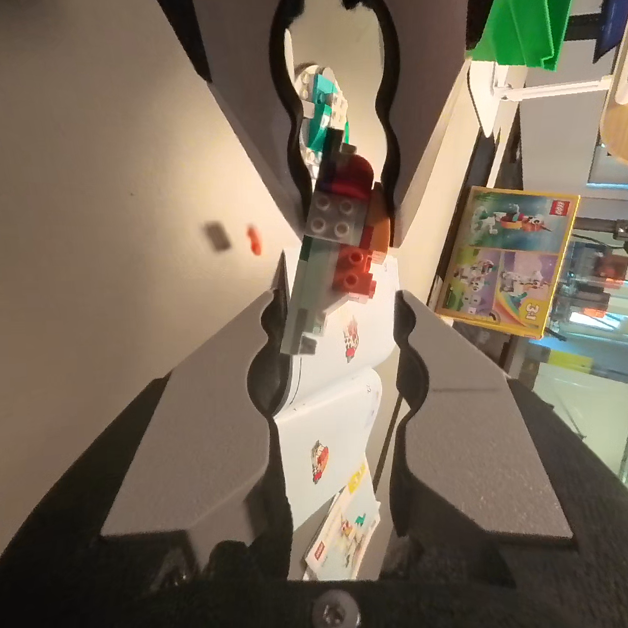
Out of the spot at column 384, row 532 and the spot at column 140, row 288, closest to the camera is the spot at column 140, row 288.
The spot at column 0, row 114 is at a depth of 136 mm.
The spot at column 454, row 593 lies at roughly 49 mm from the camera.
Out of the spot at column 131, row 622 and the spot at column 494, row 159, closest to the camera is the spot at column 131, row 622.
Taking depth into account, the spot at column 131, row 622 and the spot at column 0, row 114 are 151 mm apart.
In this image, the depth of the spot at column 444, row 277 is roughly 581 mm.
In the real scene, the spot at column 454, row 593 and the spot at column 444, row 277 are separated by 565 mm, point to point.
